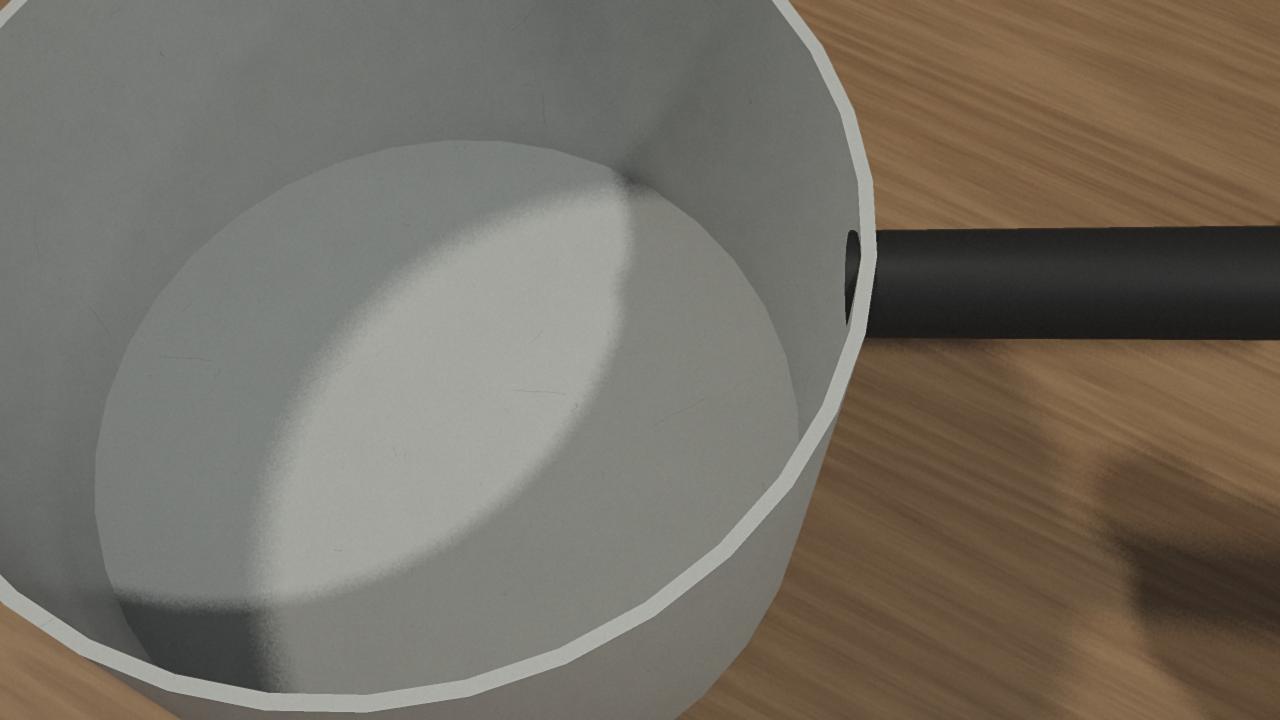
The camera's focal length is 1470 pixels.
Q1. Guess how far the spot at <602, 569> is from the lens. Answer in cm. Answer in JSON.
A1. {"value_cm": 37.7}

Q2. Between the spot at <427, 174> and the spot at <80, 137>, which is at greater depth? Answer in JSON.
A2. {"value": "spot at <427, 174>"}

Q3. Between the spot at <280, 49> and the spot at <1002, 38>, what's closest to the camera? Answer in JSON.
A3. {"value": "spot at <280, 49>"}

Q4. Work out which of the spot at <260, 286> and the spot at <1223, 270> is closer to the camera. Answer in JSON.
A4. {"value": "spot at <1223, 270>"}

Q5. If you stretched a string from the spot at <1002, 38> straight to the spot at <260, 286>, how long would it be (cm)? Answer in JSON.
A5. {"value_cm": 23.6}

